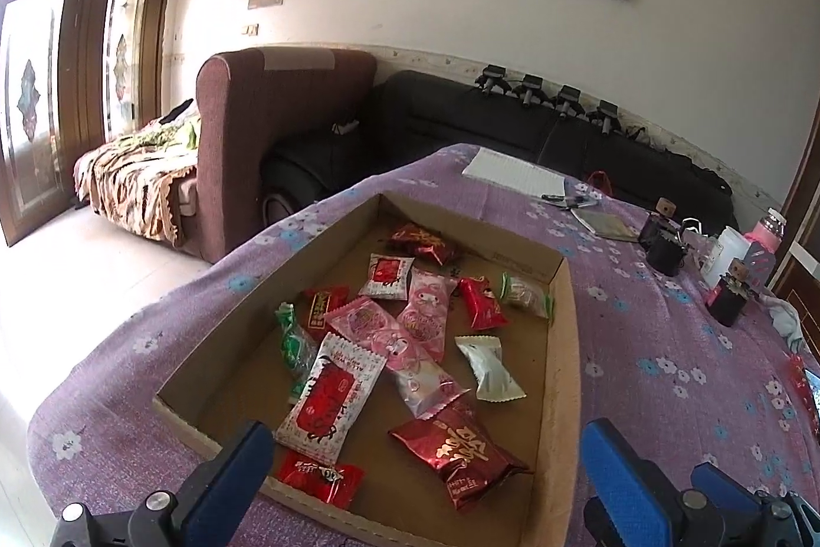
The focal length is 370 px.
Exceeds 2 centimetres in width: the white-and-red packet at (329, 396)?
Yes
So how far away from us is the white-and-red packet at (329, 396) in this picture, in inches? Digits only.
7.4
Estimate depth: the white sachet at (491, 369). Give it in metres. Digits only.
0.227
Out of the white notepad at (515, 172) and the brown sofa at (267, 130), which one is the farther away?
brown sofa
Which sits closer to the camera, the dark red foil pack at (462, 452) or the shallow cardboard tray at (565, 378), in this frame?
dark red foil pack
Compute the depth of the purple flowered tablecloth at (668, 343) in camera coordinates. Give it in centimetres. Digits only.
33.2
